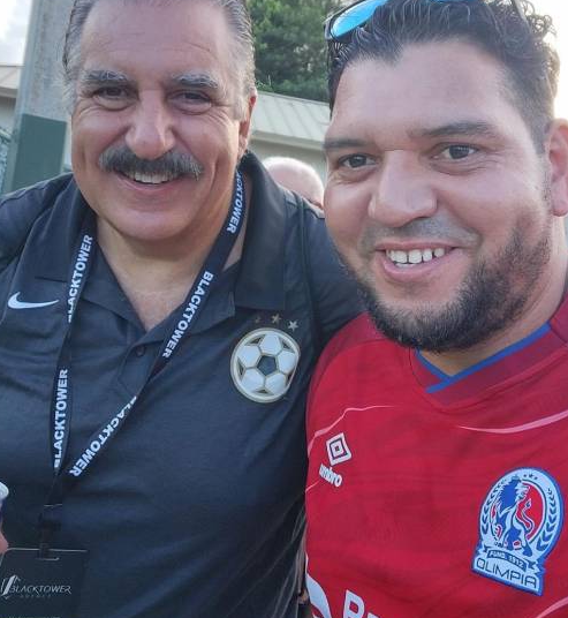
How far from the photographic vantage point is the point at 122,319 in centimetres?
217

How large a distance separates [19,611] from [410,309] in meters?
1.40

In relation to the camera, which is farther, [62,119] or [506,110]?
[62,119]

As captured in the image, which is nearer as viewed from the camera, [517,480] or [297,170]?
[517,480]

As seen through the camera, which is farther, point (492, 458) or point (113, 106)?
point (113, 106)

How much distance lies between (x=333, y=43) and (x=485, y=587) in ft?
4.67

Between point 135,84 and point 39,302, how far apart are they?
0.72 m

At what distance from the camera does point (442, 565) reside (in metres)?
1.46

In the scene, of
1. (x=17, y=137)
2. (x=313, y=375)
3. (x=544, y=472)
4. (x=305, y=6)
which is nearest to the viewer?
(x=544, y=472)

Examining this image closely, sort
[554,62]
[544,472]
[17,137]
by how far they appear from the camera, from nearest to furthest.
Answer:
[544,472] < [554,62] < [17,137]

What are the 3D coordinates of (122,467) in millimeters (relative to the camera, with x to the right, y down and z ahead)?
(-454, 446, 2014)

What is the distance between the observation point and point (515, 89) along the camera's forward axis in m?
1.59

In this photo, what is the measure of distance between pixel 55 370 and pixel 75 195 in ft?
2.17

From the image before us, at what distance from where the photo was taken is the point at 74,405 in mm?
2090

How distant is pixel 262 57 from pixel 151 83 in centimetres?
2394

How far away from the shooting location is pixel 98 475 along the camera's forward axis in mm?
2032

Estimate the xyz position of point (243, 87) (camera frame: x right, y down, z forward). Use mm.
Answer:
(-129, -714, 2277)

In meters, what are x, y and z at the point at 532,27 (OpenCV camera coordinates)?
(0.60, -0.68, 1.67)

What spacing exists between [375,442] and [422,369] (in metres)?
0.21

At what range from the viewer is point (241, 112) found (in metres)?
2.25

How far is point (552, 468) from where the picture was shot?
1.37m

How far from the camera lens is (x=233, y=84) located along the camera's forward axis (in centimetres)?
220

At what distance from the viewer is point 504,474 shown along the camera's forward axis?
1428 mm
